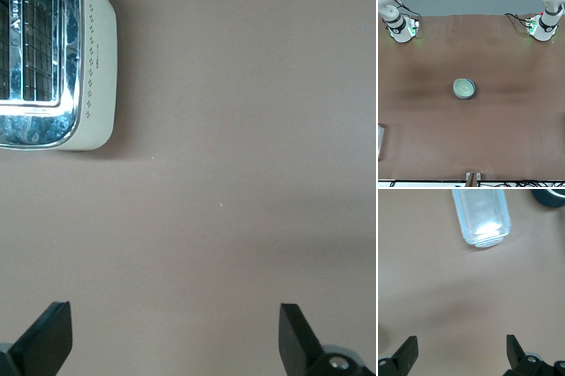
Input: Should you shift left or right to be lined up with the cream toaster near 30,55?
Output: left
Input: in gripper-cam coordinates, is the cream toaster near 30,55 an up move or a down move?
Output: up
Input: how much further does the gripper need to advance to be level with the cream toaster near 30,55
Give it in mm. Digits only.
Output: 294
